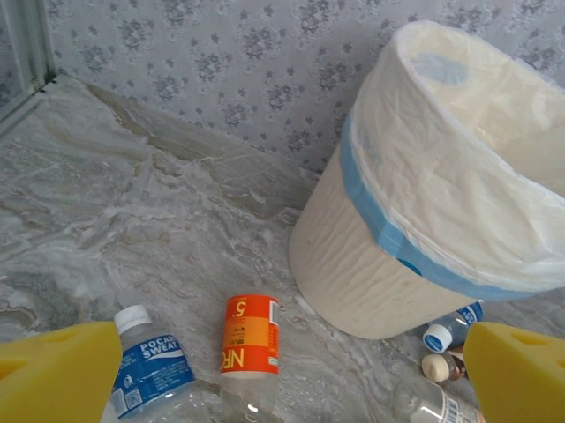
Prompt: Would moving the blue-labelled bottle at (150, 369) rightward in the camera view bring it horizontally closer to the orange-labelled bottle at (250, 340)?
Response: Yes

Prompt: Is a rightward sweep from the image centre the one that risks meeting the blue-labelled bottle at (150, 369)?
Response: No

